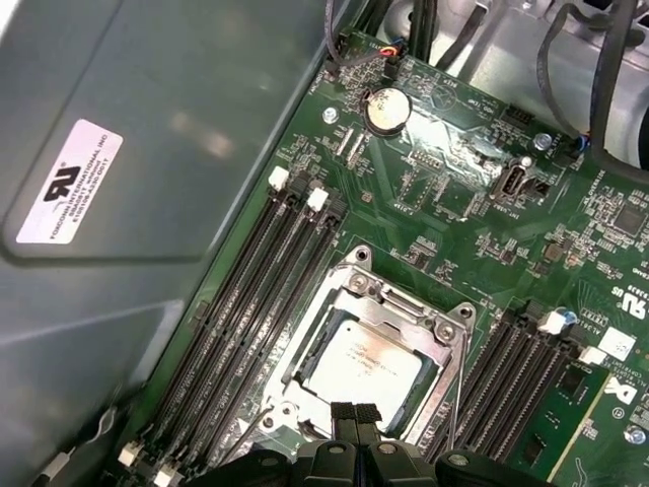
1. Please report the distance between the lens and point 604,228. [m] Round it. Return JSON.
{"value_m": 0.18}
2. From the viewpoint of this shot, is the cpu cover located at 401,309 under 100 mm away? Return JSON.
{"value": false}
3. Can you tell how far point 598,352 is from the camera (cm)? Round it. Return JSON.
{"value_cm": 16}
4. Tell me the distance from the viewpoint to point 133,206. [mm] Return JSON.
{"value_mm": 118}
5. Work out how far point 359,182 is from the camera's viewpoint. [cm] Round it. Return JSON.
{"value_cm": 19}
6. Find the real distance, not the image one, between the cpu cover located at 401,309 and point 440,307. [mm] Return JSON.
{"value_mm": 20}
